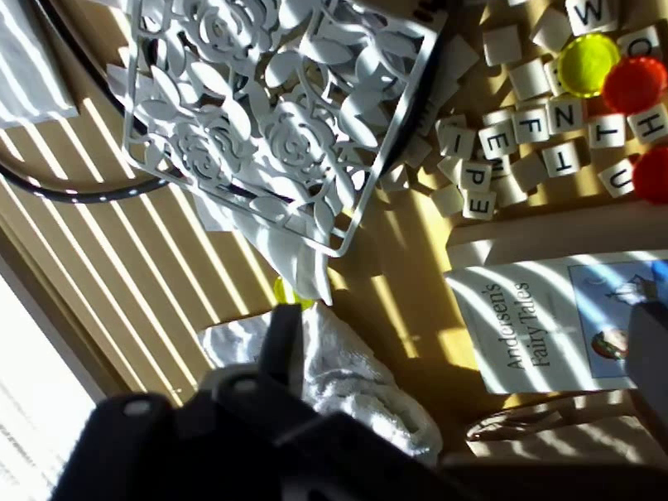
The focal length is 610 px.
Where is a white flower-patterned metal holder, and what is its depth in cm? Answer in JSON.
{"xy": [279, 63], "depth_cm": 32.6}
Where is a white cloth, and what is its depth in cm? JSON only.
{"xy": [348, 383], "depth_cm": 47.6}
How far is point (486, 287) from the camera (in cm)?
38.7
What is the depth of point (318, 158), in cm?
35.1
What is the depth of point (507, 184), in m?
0.37
